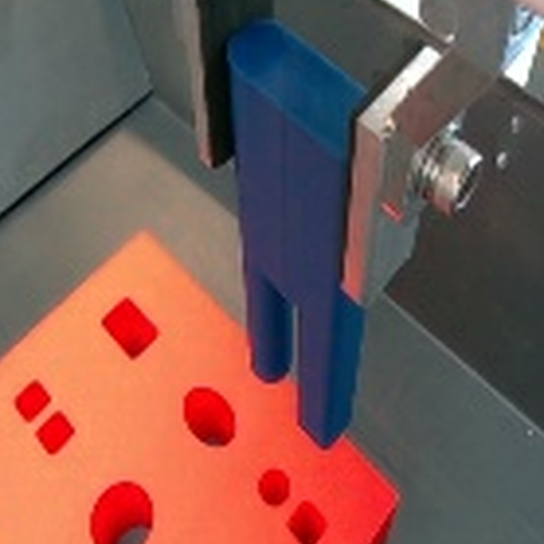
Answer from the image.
- nearer item, the surface at 295,530 vs the surface at 1,119: surface at 295,530
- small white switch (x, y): not in this picture
- the red block @ 115,526 distance to camera (cm): 36.3
